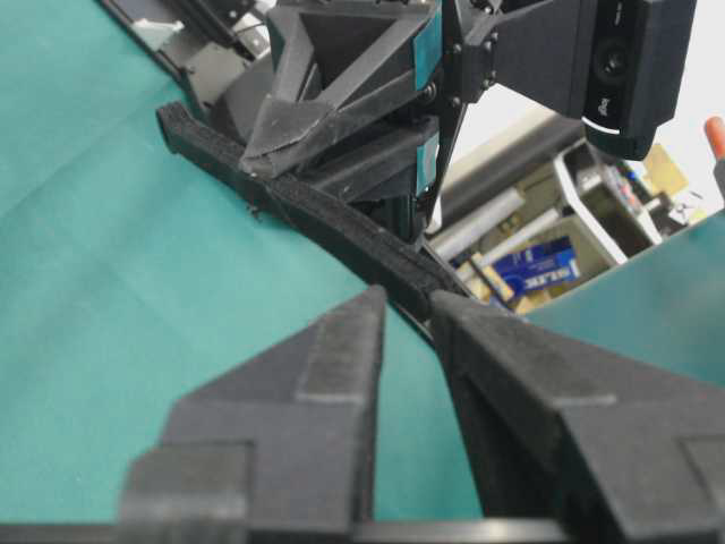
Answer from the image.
**Question:** Of pixel (x=116, y=261) and pixel (x=598, y=129), which lies nearer to the camera? Answer in a sentence.
**Answer:** Of pixel (x=116, y=261) and pixel (x=598, y=129), the one in front from the camera's view is pixel (x=598, y=129).

**Question:** Pick the nearer of pixel (x=487, y=153) and pixel (x=124, y=455). Answer in a sentence.
**Answer:** Between pixel (x=487, y=153) and pixel (x=124, y=455), the one that comes first in depth is pixel (x=124, y=455).

**Question:** Which has the larger distance to the camera, pixel (x=476, y=93) or pixel (x=568, y=275)? Answer in a sentence.
**Answer:** In terms of distance to the camera, between pixel (x=476, y=93) and pixel (x=568, y=275) the larger belongs to pixel (x=568, y=275).

**Question:** is pixel (x=604, y=337) further away than 0.41 meters from cam
**Answer:** yes

**Question:** Quick check: how far is pixel (x=124, y=455) from pixel (x=598, y=129) in m? Answer in a sentence.
**Answer:** Going straight from pixel (x=124, y=455) to pixel (x=598, y=129) covers 0.272 meters.

**Question:** How far apart, point to point, are pixel (x=604, y=337) and pixel (x=476, y=93) in m? Tell me briefly.
**Answer:** Straight-line distance, pixel (x=604, y=337) to pixel (x=476, y=93): 0.557 meters.

